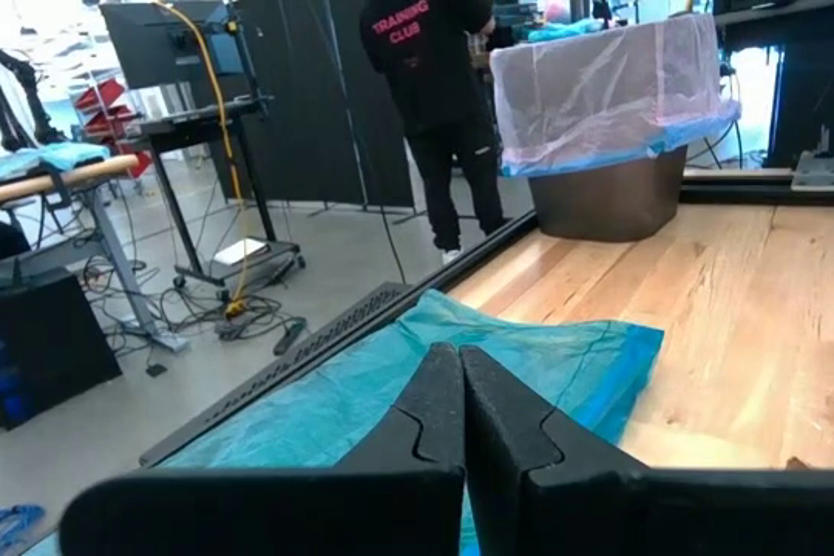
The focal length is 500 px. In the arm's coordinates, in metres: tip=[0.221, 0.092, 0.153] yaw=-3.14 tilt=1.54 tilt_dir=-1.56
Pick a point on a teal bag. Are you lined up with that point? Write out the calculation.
Teal bag: at (541, 363)
Where the gripper would land if lowered vertically: below the picture
Gap right in the picture ≈ 0.049 m
Gap up in the picture ≈ 0.208 m
Picture right, in the arm's axes = (cos(yaw), sin(yaw)) = (cos(-3.14), sin(-3.14)) = (-1.000, -0.002)
Picture up, in the arm's axes = (-sin(yaw), cos(yaw)) = (0.002, -1.000)
Move = gap right × picture right + gap up × picture up = 0.049 × (-1.000, -0.002) + 0.208 × (0.002, -1.000) = (-0.049, -0.208) m
New position = tip + move = (0.221, 0.092) + (-0.049, -0.208) = (0.172, -0.116) m
Distance to move = √((-0.049)² + (-0.208)²) = 0.214 m
Lined up (within 0.02 m)? 0.214 ≥ 0.02, so no
